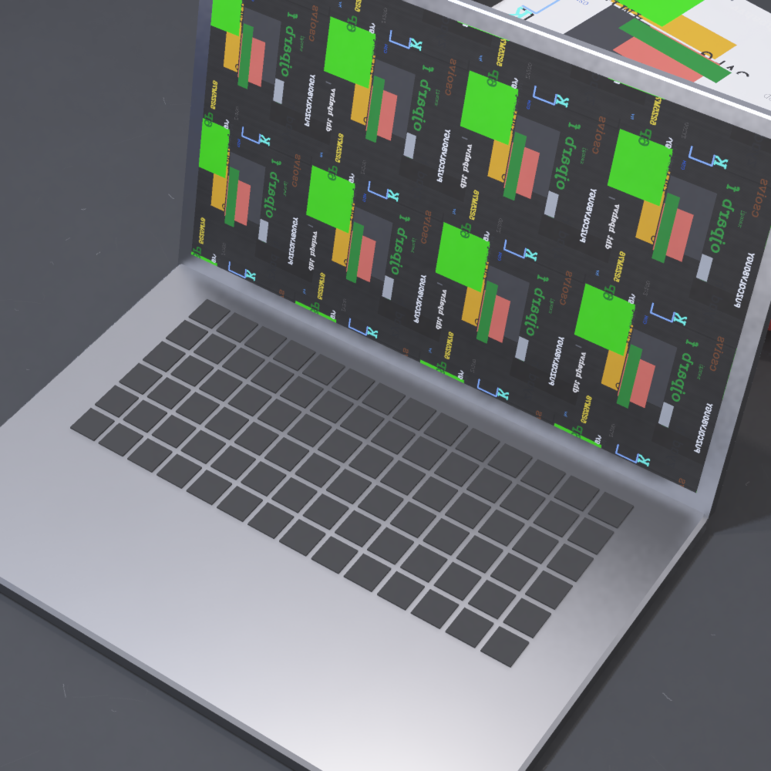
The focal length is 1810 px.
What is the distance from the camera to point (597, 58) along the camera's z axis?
80.2 centimetres

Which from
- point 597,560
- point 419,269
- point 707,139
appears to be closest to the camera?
point 707,139

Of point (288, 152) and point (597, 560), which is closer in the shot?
point (597, 560)

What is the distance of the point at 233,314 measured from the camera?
0.97 metres

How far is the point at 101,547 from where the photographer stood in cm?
86.5

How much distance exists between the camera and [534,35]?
0.82 metres

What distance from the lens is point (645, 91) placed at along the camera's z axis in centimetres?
79.5

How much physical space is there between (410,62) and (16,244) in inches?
11.47

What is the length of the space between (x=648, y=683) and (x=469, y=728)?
8.8 centimetres

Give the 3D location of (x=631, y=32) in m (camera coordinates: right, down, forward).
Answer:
(0.156, -0.224, 1.150)

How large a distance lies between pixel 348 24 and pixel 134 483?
9.72 inches

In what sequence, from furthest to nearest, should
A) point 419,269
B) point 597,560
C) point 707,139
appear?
point 419,269 > point 597,560 > point 707,139

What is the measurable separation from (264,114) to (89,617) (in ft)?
0.89

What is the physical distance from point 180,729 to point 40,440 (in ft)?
0.60

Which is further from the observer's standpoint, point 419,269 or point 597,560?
point 419,269

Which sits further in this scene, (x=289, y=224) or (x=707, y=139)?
(x=289, y=224)

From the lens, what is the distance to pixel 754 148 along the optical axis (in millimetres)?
776

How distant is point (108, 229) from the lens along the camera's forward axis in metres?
1.04

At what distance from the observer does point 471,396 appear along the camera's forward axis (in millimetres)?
920

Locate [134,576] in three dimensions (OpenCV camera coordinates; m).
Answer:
(-0.118, 0.090, 0.853)

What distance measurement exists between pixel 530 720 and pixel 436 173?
0.27 meters

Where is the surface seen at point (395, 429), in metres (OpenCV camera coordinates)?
(0.005, 0.022, 0.909)

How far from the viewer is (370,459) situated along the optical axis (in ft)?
2.94
